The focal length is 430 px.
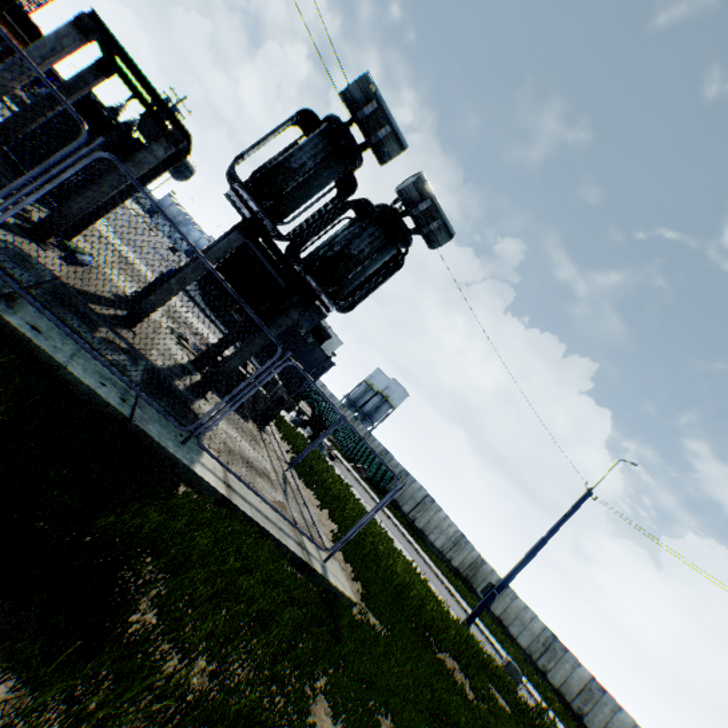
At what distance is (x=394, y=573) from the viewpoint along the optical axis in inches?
437

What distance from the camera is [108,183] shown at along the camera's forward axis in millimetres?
8692

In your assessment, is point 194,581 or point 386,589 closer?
point 194,581

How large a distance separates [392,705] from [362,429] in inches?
1883

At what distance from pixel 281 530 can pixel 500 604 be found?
41199 millimetres

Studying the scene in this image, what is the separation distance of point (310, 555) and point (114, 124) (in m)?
12.4

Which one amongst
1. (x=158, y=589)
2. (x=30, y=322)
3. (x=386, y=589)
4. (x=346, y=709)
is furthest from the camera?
(x=386, y=589)

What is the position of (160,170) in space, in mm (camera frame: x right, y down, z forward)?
(-4985, -4793, 10751)

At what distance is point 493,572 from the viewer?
43.3m

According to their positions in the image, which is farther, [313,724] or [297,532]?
[297,532]

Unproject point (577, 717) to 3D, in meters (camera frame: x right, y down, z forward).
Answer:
(15.98, 26.35, 31.38)

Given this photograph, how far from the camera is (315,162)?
993 centimetres

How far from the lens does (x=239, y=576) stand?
5184 millimetres

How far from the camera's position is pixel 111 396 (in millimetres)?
6005

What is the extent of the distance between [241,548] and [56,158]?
5444 millimetres

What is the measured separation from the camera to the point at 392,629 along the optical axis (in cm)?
866

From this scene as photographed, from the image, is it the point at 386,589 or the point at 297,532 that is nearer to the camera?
the point at 297,532

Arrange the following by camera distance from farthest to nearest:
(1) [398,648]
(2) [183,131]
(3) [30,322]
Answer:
(2) [183,131], (1) [398,648], (3) [30,322]

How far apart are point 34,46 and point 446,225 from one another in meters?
8.71

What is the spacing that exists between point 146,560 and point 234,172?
28.2ft

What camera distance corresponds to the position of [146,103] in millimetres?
10403

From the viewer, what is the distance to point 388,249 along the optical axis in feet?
36.6

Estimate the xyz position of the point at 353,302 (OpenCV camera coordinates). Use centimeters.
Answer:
(-28, -176, 1214)
